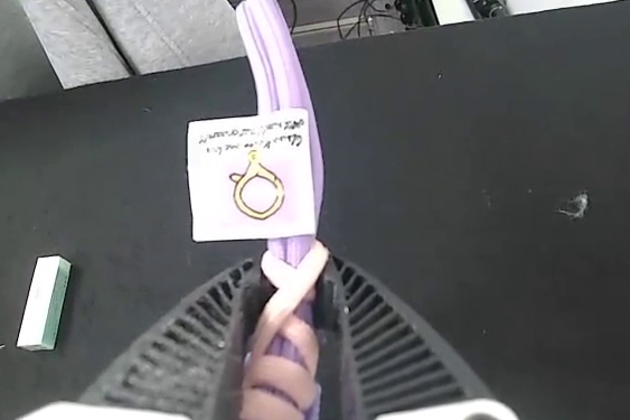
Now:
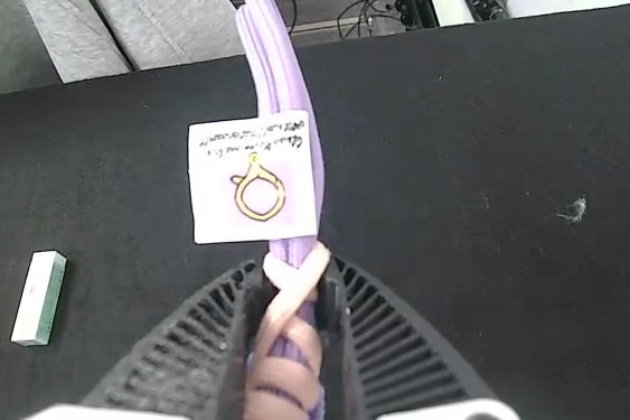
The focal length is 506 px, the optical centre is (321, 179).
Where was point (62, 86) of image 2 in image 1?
[62, 92]
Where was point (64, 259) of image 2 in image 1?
[68, 263]
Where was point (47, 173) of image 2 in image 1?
[50, 177]
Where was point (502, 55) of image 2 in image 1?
[502, 52]
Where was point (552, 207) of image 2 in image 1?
[553, 204]
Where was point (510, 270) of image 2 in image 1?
[513, 267]
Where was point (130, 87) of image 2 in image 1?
[130, 91]
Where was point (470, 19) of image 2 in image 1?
[470, 17]
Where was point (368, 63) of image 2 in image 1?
[368, 62]
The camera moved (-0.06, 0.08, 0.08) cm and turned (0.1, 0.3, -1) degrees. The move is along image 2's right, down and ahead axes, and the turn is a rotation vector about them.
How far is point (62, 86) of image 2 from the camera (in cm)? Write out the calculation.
Same point in image 1: (62, 92)
Lens distortion: small
Without the rotation = (62, 92) rotated by (-0.1, -0.3, 1) degrees = (60, 88)
Shift in x = 60 - 62 = -2 px, too small to triangulate
Depth ≈ 43.9 cm
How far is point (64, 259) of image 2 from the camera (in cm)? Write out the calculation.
Same point in image 1: (68, 263)
Lens distortion: small
Without the rotation = (68, 263) rotated by (-0.1, -0.3, 1) degrees = (63, 260)
Shift in x = 63 - 64 = -1 px, too small to triangulate
Depth ≈ 36.3 cm
